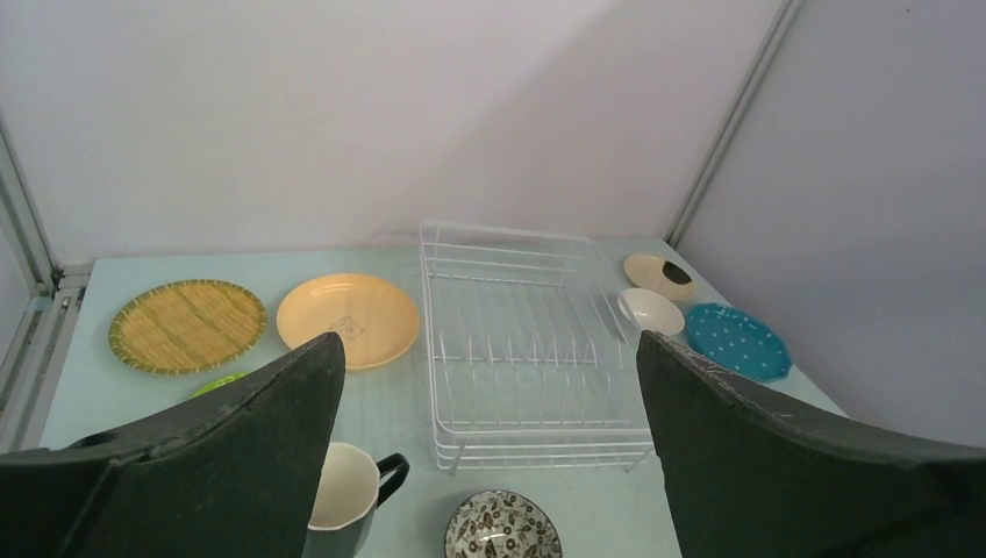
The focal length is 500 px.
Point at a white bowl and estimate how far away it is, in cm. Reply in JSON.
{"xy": [648, 308], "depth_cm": 88.5}
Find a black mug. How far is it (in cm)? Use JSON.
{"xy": [350, 494], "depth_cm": 43.5}
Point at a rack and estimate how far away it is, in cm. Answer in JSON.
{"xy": [531, 342], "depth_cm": 80.6}
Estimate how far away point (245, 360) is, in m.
0.650
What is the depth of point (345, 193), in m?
0.823
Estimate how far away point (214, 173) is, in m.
0.726
